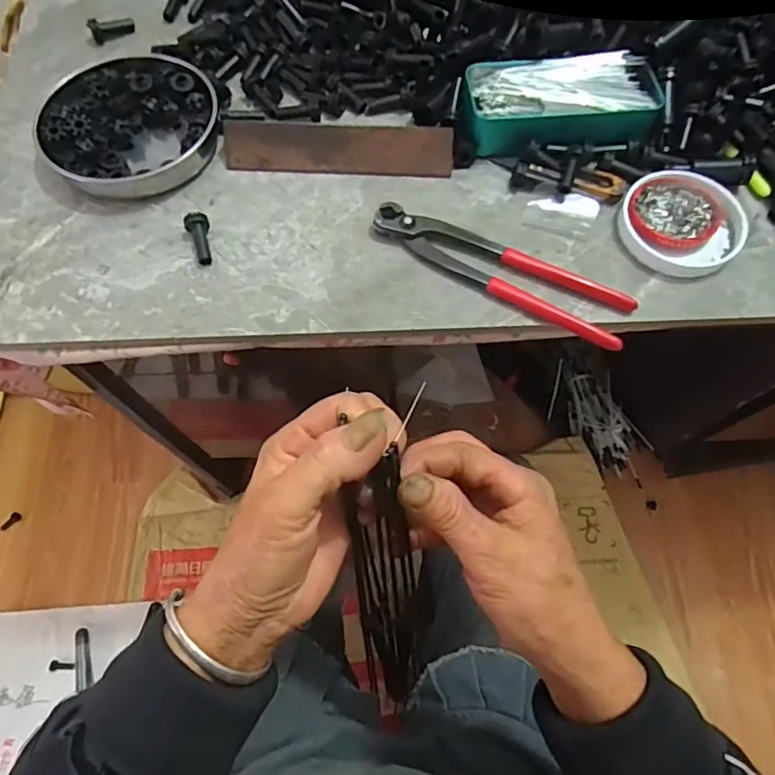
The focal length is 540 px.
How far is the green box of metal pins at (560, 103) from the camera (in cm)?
43.4
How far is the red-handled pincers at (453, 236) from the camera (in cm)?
38.8
